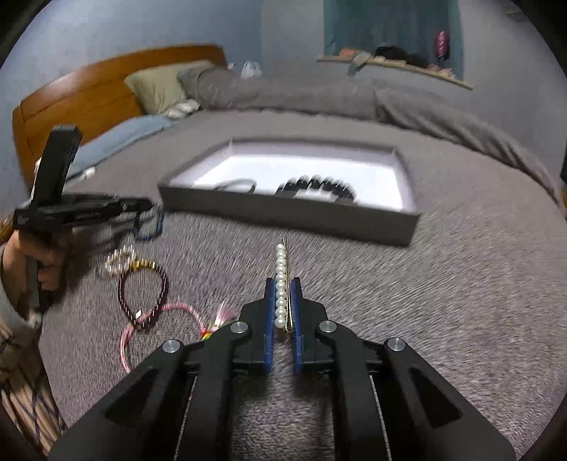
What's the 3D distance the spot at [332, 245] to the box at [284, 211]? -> The straight-line distance between the spot at [332, 245] and the box at [284, 211] is 5 centimeters.
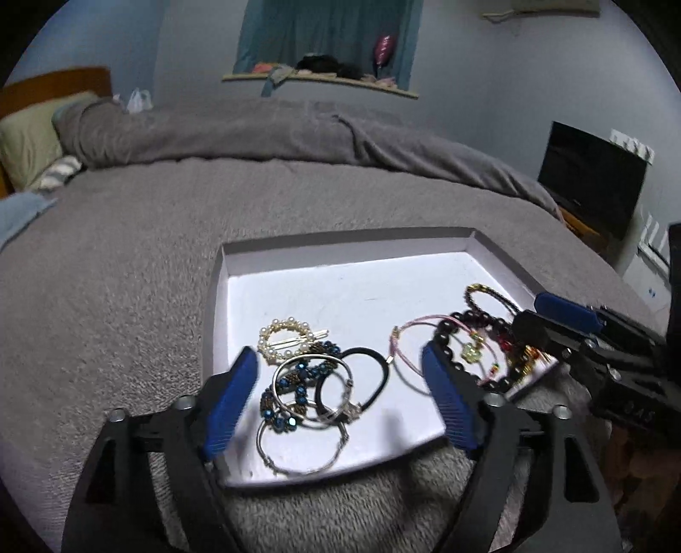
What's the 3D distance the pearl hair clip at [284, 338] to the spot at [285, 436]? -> The straight-line distance between the pearl hair clip at [284, 338] and the spot at [285, 436] is 7 centimeters.
